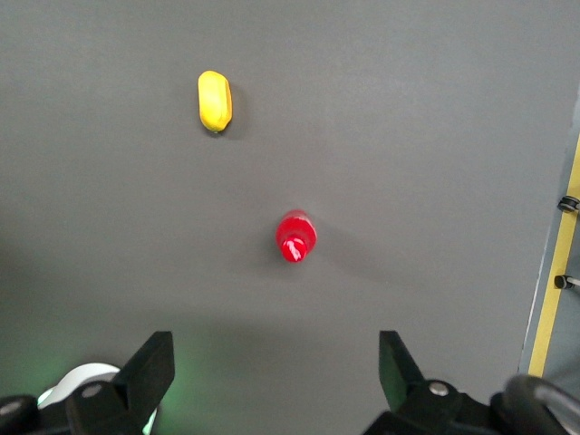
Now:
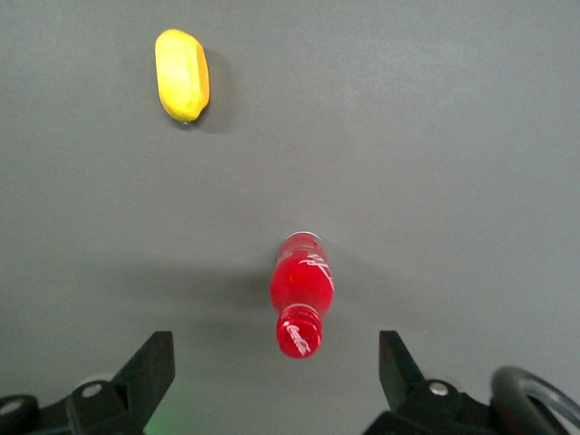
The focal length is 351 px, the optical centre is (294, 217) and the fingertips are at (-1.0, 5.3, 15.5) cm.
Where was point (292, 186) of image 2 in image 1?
[289, 176]
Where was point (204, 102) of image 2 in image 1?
[228, 118]
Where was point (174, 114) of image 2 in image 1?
[209, 126]
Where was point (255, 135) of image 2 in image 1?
[263, 141]
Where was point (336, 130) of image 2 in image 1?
[319, 138]
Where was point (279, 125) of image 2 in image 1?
[280, 134]
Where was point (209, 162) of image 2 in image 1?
[231, 160]
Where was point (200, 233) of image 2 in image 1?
[223, 210]
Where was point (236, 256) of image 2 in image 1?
[249, 227]
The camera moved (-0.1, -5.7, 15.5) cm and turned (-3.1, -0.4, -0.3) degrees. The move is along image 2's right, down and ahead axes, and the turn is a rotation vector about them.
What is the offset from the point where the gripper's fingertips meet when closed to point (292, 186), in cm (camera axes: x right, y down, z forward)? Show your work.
Match in image 1: (289, 176)
Lens distortion: small
Corrected for the turn = (289, 176) rotated by (3.1, 0.4, 0.3) degrees = (292, 157)
Parallax in y = 157 - 186 = -29 px
Pixels from centre = 157 - 217 = -60 px
Depth = (focal length × move down - pixels from centre × move ahead) / parallax = (351 × (-5.7) - (-60) × 15.5) / (-29) = (-2000.7 - (-930)) / (-29) = -1070.7 / (-29) = 36.9 cm
Right of the camera = (x - centre x) × depth / focal length = (292 - 294) × 36.9 / 351 = -0.2 cm
Down from the camera = (y - centre y) × depth / focal length = (186 - 217) × 36.9 / 351 = -3.3 cm
From the fingertips = (right, down, depth) - fingertips = (-0.2, -3.3, 36.9) - (-1.0, 5.3, 15.5) = (0.8, -8.6, 21.4) cm
Would the fingertips close on that exact spot? no
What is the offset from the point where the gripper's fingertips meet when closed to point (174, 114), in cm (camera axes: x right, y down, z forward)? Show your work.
Match in image 1: (209, 126)
Lens distortion: small
Corrected for the turn = (209, 126) rotated by (3.1, 0.4, 0.3) degrees = (211, 105)
Parallax in x = 211 - 174 = 37 px
Pixels from centre = 211 - 294 = -83 px
Depth = (focal length × move right - pixels from centre × move ahead) / parallax = (351 × (-0.1) - (-83) × 15.5) / 37 = (-35.1 - (-1286.5)) / 37 = 1251.4 / 37 = 33.8 cm
Right of the camera = (x - centre x) × depth / focal length = (174 - 294) × 33.8 / 351 = -11.6 cm
Down from the camera = (y - centre y) × depth / focal length = (114 - 217) × 33.8 / 351 = -9.9 cm
From the fingertips = (right, down, depth) - fingertips = (-11.6, -9.9, 33.8) - (-1.0, 5.3, 15.5) = (-10.6, -15.2, 18.3) cm
Would the fingertips close on that exact spot? no
